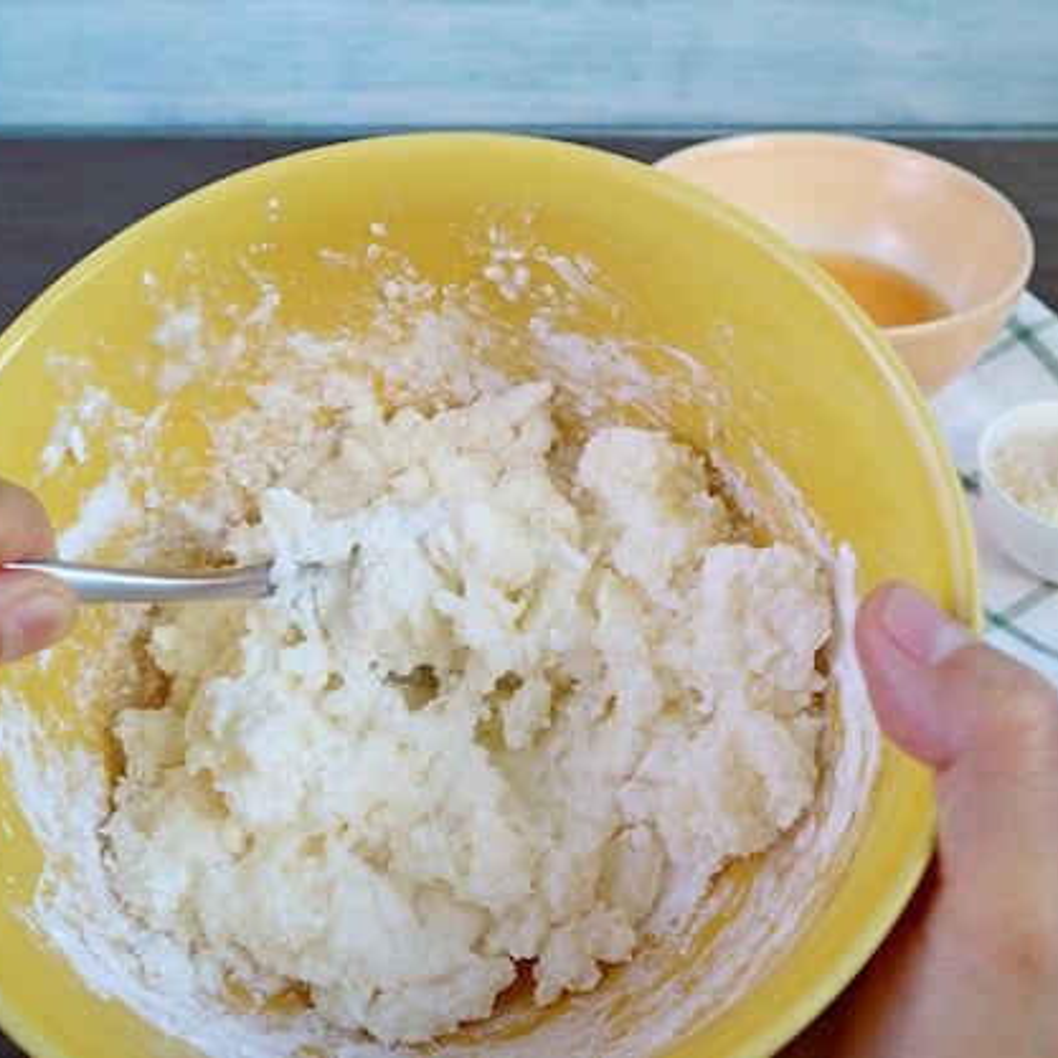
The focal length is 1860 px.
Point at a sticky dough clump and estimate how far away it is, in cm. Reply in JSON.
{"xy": [463, 719], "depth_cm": 36.9}
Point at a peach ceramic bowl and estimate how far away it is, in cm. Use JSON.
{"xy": [884, 232], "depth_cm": 47.9}
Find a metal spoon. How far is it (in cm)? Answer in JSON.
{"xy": [120, 582], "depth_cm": 33.2}
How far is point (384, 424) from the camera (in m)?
0.405
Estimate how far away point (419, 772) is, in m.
0.364
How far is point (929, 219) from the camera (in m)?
0.472
